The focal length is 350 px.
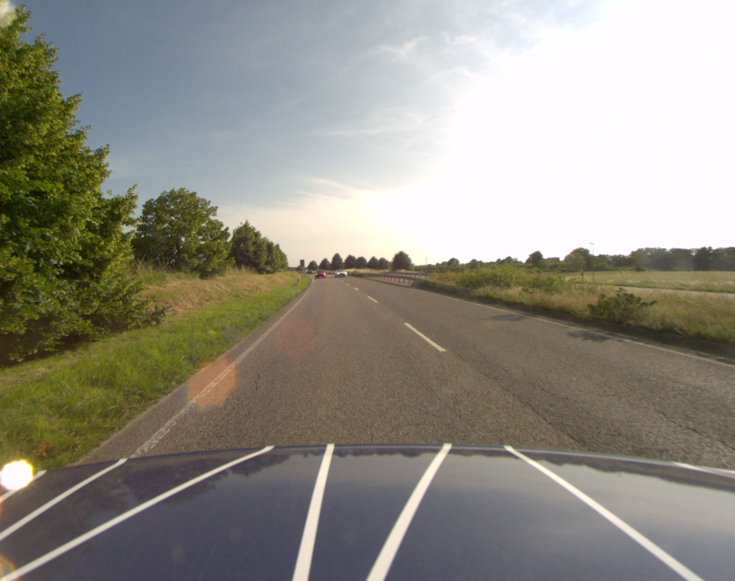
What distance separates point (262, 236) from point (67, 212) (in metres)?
31.2

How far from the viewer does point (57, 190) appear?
658 centimetres

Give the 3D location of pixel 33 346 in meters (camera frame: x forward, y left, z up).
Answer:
(5.61, 5.95, -1.00)

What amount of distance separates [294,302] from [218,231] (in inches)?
298

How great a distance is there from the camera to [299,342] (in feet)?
26.2

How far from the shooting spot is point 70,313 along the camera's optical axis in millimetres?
7078

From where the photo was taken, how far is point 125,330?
27.9 feet

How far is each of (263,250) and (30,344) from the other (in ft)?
97.1

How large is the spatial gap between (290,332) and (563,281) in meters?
11.6

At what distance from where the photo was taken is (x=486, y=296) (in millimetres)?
14887

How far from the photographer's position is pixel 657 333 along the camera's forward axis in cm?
717

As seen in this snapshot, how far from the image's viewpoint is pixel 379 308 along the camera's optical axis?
14.4 meters

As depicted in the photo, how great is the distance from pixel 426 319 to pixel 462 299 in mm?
6360

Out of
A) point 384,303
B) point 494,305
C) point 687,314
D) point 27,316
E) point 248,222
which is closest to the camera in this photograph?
point 27,316

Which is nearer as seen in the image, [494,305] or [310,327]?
[310,327]

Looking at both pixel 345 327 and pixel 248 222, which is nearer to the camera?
pixel 345 327

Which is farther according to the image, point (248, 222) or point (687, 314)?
point (248, 222)

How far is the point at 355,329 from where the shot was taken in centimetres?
955

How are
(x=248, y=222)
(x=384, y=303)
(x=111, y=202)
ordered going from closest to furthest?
(x=111, y=202), (x=384, y=303), (x=248, y=222)

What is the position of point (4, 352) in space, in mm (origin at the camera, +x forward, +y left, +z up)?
(5482, 6383, -1101)

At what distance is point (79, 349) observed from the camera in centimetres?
739

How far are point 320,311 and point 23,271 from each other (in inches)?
367

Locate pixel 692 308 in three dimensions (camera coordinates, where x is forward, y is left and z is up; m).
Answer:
(8.50, -7.10, -0.36)
